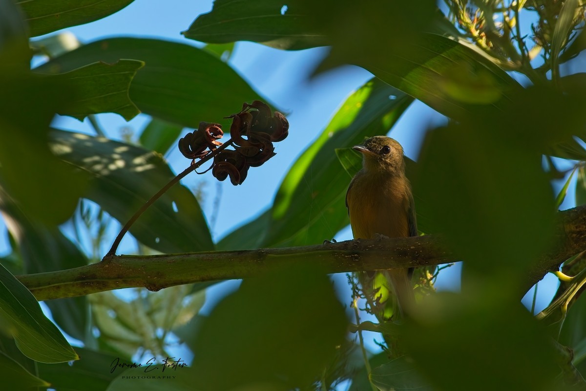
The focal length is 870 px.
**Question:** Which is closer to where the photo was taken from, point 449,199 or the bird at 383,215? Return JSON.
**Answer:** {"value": "point 449,199"}

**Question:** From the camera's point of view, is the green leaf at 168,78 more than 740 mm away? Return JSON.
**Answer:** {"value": false}

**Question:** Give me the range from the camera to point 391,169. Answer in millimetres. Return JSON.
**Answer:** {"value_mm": 595}

